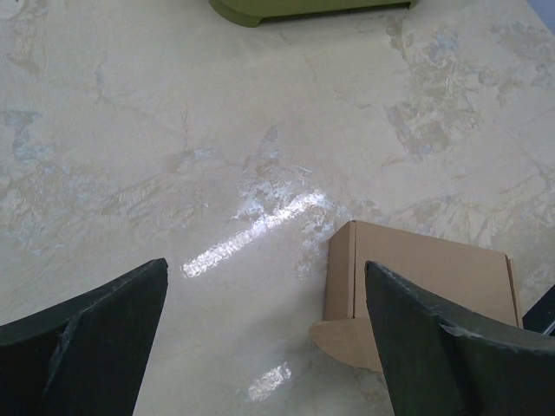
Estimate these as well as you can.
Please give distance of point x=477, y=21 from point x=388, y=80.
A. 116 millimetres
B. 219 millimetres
B
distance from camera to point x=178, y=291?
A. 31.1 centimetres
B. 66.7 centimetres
A
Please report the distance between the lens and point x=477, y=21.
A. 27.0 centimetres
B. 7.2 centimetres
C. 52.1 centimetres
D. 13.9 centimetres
C
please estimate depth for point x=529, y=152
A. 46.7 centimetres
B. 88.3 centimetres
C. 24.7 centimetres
A
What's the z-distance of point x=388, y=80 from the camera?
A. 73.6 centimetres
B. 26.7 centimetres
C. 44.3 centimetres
C
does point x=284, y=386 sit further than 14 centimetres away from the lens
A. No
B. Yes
B
